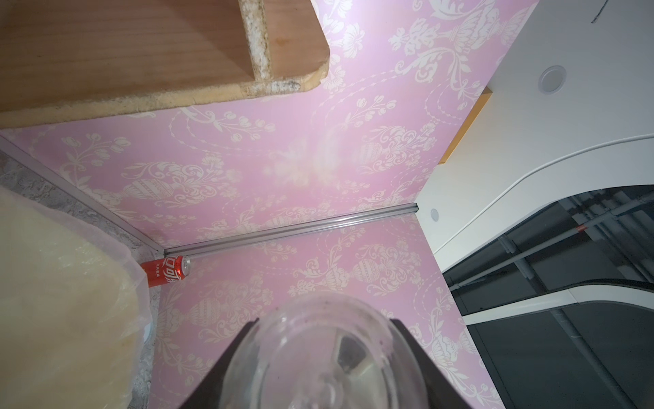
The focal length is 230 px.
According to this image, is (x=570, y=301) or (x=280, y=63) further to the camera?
(x=570, y=301)

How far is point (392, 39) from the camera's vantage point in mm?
410

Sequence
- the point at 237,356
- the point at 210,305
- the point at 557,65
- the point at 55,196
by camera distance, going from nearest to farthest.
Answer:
the point at 237,356, the point at 55,196, the point at 210,305, the point at 557,65

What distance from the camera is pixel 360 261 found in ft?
2.795

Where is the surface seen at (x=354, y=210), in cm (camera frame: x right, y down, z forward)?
(11.6, 3.5, 90.4)

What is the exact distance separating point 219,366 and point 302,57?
0.663 feet

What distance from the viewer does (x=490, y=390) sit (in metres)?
0.680

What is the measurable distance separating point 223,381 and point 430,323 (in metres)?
0.860

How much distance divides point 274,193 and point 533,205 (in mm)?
1810

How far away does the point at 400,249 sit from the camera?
0.882 m

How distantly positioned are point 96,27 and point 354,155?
0.522 meters

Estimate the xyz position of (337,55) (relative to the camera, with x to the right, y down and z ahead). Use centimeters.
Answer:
(2.3, -24.3, 40.9)

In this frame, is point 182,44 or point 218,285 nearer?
point 182,44

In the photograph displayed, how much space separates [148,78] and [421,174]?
78.6cm

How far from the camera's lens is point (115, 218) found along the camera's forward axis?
576mm

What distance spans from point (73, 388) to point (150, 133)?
1.275 ft

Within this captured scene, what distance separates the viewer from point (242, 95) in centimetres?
18.1

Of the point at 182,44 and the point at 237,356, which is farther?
the point at 182,44

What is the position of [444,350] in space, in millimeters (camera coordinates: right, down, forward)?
(380, 444, 724)

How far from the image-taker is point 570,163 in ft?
4.321

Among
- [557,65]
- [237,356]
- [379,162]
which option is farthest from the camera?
[557,65]

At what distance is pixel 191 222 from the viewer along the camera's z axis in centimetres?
70.9

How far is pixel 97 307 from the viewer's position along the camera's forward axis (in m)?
0.201
